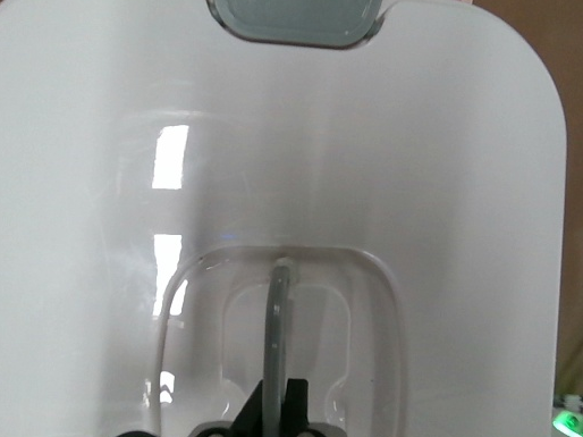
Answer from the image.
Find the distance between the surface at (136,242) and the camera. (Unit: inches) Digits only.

7

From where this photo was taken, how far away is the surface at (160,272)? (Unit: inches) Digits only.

7

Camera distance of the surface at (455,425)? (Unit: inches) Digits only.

7

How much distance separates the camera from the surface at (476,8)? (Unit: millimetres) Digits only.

171

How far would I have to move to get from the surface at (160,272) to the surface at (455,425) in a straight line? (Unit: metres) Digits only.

0.14

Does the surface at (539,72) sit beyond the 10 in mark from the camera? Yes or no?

No

